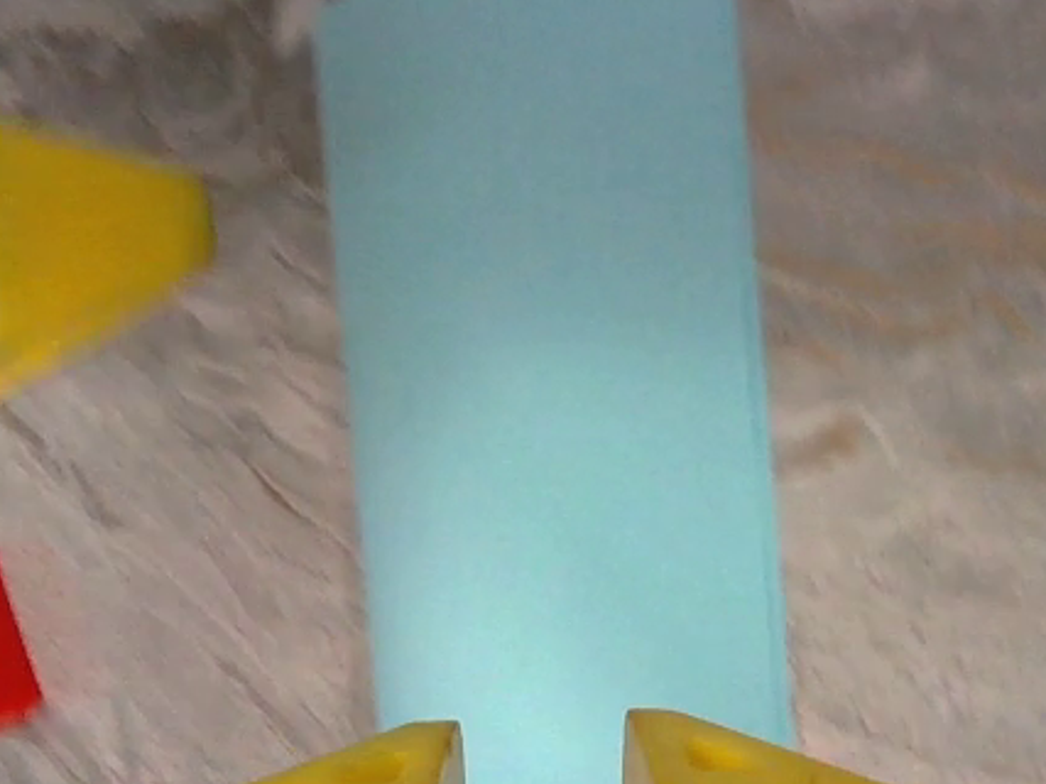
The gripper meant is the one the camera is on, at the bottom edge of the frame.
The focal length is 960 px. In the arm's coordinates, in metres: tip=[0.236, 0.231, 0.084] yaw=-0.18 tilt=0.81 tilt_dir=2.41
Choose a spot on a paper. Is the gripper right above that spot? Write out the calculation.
Paper: at (545, 400)
Going straight down, the gripper lands at: (846, 611)
Offset right in the image ≈ -0.058 m
Offset up in the image ≈ 0.031 m
Image right, in the arm's axes = (cos(yaw), sin(yaw)) = (cos(-0.18), sin(-0.18)) = (0.984, -0.179)
Image up, in the arm's axes = (-sin(yaw), cos(yaw)) = (0.179, 0.984)
Move = offset right × image right + offset up × image up = -0.058 × (0.984, -0.179) + 0.031 × (0.179, 0.984) = (-0.052, 0.041) m
Target = tip + move = (0.236, 0.231) + (-0.052, 0.041) = (0.184, 0.272) m
Distance to move = √((-0.052)² + 0.041²) = 0.066 m
Lined up (within 0.02 m)? 0.066 ≥ 0.02, so no
